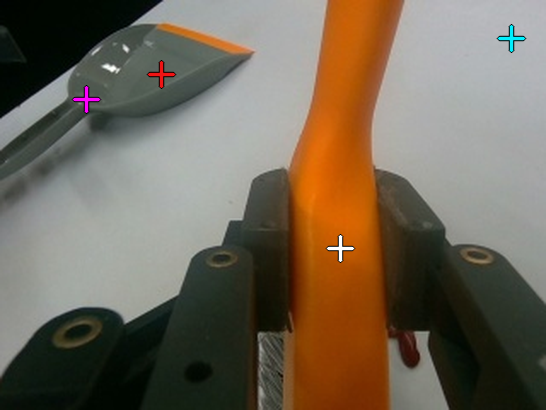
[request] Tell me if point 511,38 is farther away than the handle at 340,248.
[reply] Yes.
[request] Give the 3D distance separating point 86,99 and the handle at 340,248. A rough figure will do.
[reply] 374 millimeters.
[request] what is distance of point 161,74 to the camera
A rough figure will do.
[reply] 404 millimeters.
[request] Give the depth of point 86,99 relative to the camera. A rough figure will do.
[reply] 377 millimeters.
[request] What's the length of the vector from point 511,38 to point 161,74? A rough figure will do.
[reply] 328 millimeters.
